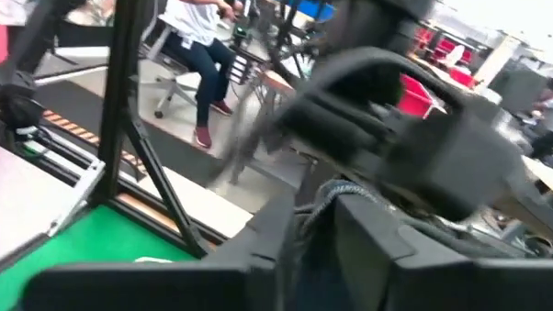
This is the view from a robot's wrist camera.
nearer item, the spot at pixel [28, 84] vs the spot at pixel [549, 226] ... spot at pixel [549, 226]
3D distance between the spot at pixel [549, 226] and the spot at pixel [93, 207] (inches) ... 28.7
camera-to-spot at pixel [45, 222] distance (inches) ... 22.2
